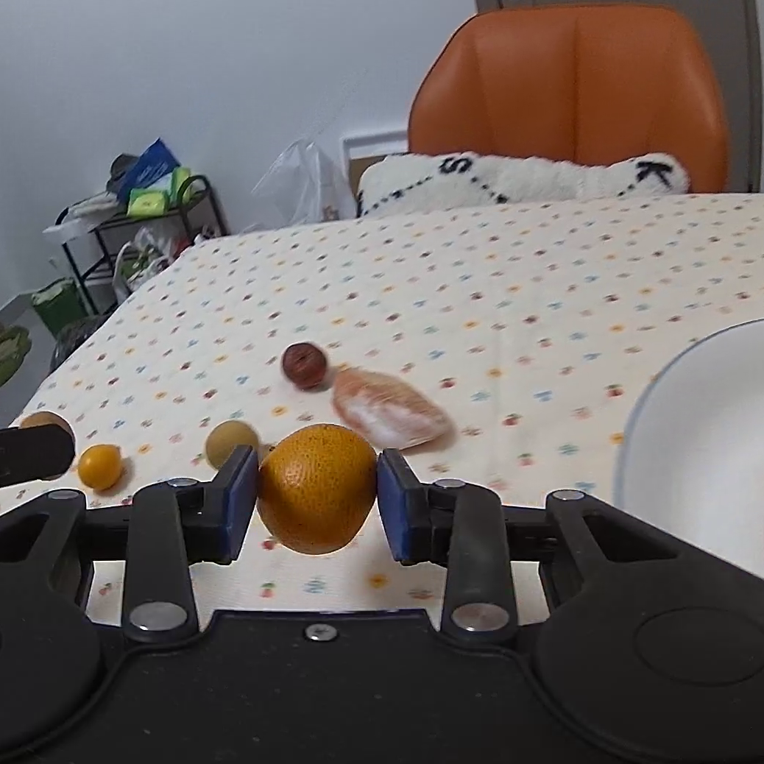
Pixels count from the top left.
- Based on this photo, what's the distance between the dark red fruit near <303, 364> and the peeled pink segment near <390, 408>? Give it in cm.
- Somewhere around 7.1 centimeters.
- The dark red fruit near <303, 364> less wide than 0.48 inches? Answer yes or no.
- No
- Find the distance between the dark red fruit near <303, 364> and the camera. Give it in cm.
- Its depth is about 30.5 centimeters.
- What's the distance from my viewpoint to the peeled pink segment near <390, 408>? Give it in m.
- Roughly 0.249 meters from the viewpoint.
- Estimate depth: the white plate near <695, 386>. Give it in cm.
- About 19.0 centimeters.
